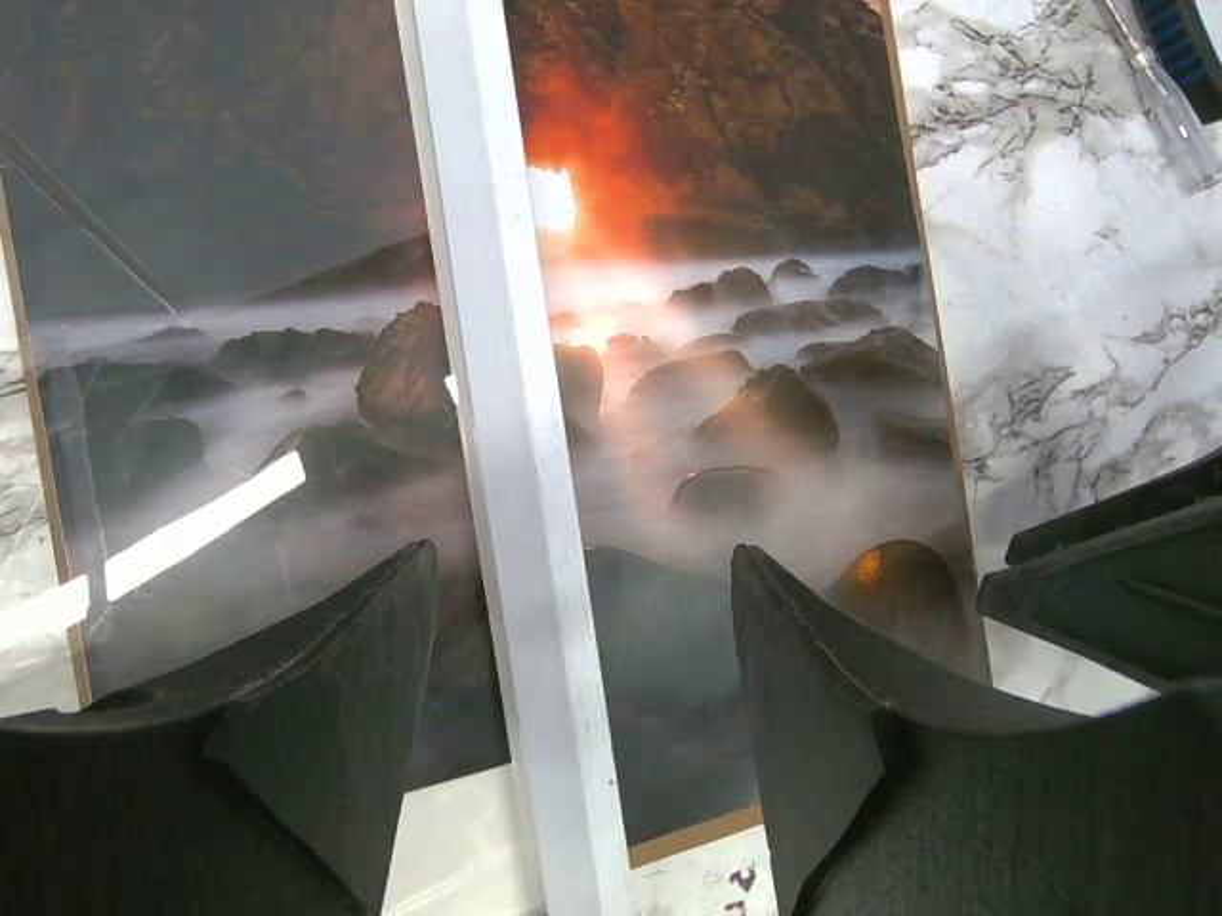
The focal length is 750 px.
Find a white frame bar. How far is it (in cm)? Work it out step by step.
Pixel: (455, 39)
Edge pixels: (467, 464), (565, 450)
Size in pixels = √((565 - 467)² + (464 - 450)²) = 99 px
Actual size ≈ 3.2 cm
Depth = focal length × actual size / size in pixels = 750 × 3.2 / 99 = 24.2 cm
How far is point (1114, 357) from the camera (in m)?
0.33
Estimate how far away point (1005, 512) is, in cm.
30.5
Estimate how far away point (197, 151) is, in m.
0.21
